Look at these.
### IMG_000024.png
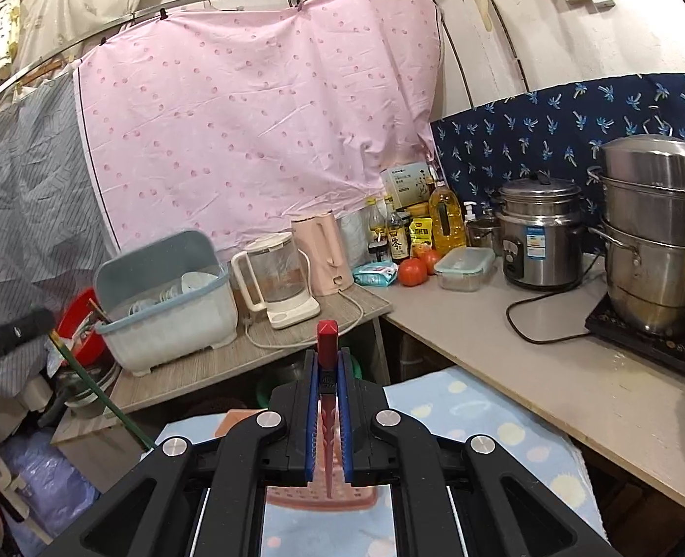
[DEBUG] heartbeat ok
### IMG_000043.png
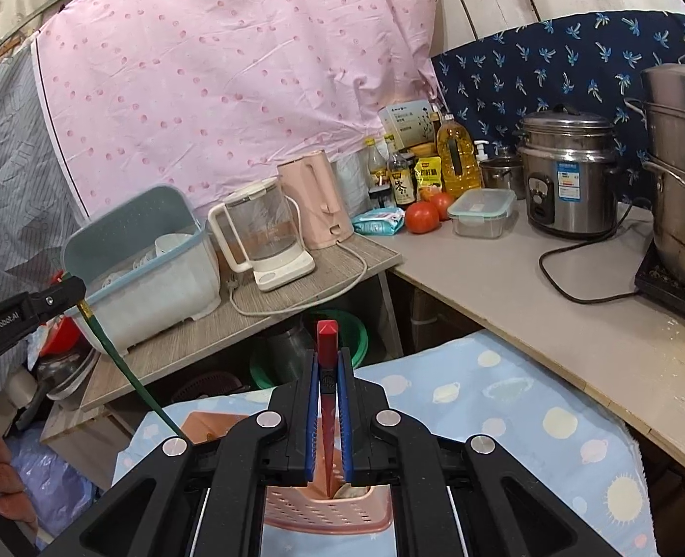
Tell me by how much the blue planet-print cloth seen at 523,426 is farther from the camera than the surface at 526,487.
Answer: Around 24.2 cm, I think.
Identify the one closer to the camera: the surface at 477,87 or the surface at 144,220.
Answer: The surface at 144,220 is nearer.
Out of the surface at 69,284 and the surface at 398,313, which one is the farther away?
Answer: The surface at 398,313 sits farther back.
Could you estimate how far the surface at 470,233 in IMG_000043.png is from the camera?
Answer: It's roughly 66.4 cm from the lens.
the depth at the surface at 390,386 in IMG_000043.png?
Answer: The camera is 42.3 cm from the surface at 390,386 in IMG_000043.png.
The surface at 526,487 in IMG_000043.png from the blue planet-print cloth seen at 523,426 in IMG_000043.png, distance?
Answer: Just about 32.8 cm.
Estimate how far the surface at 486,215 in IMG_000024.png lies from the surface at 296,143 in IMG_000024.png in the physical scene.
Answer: Around 71.0 cm.
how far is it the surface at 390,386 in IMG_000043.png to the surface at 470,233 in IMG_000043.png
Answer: Around 42.5 cm, point to point.
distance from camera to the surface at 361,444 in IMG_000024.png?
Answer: Maybe 7.0 cm.
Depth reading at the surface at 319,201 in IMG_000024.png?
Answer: 106.6 cm, roughly.
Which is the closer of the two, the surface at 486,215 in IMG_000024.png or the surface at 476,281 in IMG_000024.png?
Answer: Going with the surface at 476,281 in IMG_000024.png.
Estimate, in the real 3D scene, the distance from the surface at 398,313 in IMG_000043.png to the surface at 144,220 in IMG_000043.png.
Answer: Approximately 76.9 cm.
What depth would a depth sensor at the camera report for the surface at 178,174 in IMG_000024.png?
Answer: 82.9 cm.
